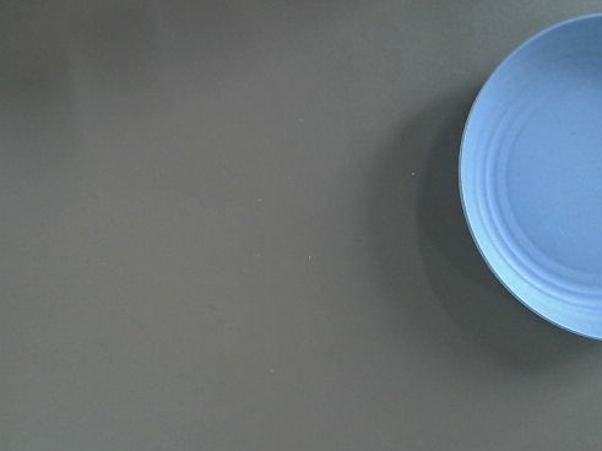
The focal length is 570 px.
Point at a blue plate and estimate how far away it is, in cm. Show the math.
Location: (556, 178)
Opposite edges: (538, 33), (538, 314)
Size in pixels = 314 - 33 = 281 px
Real size ≈ 19.3 cm
Distance from the camera = focal length × real size / size in pixels = 570 × 19.3 / 281 = 39.1 cm
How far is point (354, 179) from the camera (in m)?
0.409
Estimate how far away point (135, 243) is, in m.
0.407
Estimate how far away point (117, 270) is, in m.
0.406
